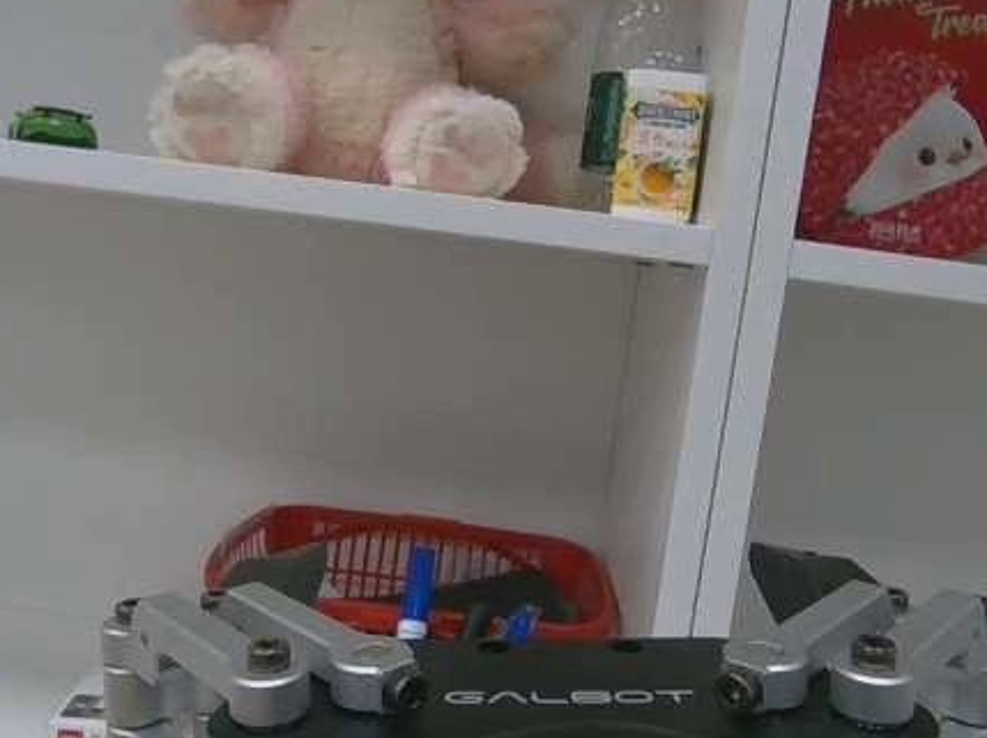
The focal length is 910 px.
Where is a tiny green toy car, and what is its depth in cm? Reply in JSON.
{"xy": [42, 123], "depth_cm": 47.8}
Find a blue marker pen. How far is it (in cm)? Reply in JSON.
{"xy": [422, 564], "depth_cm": 50.8}
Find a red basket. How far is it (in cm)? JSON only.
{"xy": [369, 546], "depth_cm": 69.2}
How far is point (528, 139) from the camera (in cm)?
61.3
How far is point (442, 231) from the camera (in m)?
0.432
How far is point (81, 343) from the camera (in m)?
0.688
